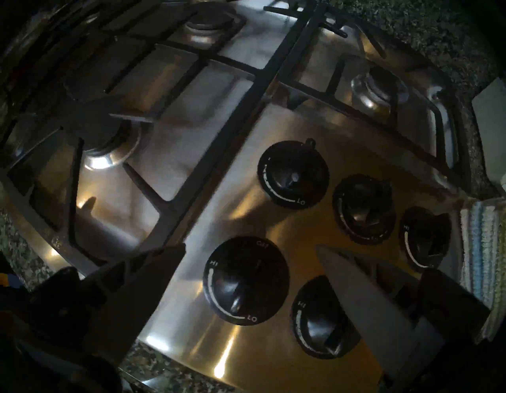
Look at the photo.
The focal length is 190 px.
**How wide is one of the black knobs, so I know how far to open the claw, in meters? Answer in a sentence.**
The estimated width of one of the black knobs is 0.068 m.

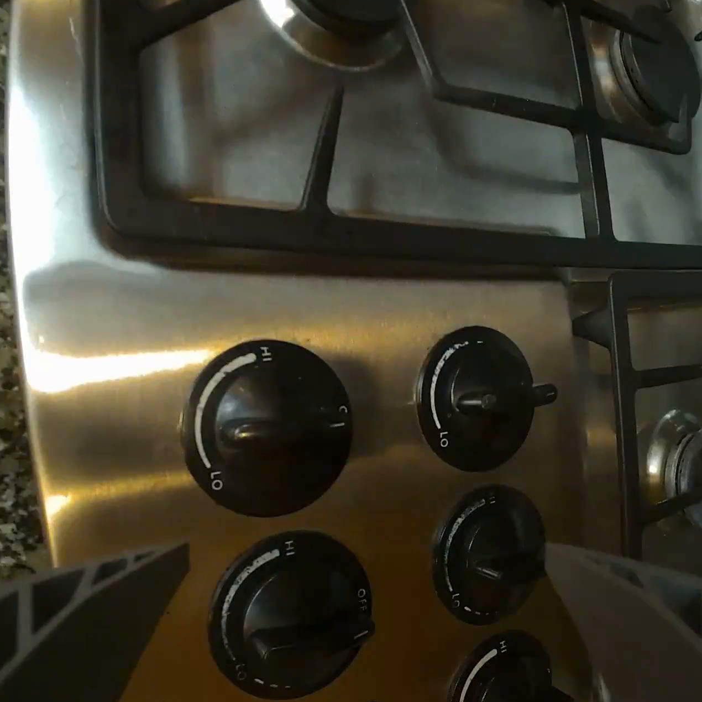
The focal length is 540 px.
**How wide is the knobs, so I know how far to open the claw, in meters? Tell me briefly.**
The estimated width of the knobs is 0.068 m.

